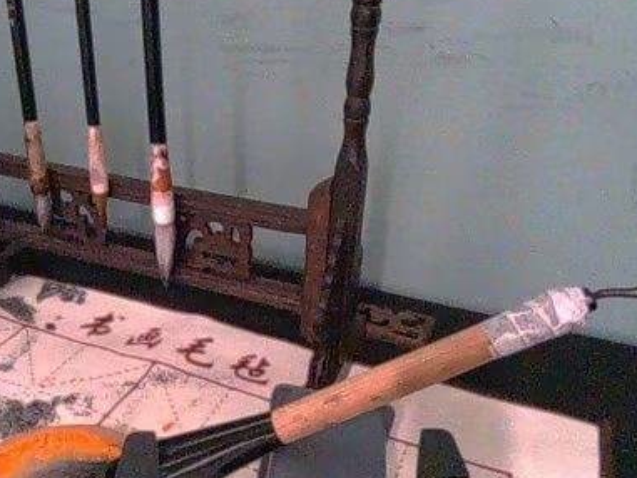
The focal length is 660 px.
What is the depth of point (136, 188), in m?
0.366
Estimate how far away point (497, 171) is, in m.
0.411
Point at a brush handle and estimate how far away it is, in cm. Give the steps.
Location: (554, 313)
Edges: (277, 432), (589, 298)
Apparent size = √((589 − 277)² + (432 − 298)²) = 340 px
Physical size ≈ 11.5 cm
Distance from the camera = focal length × physical size ÷ apparent size = 660 × 11.5 ÷ 340 = 22.3 cm
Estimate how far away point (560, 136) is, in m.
0.387
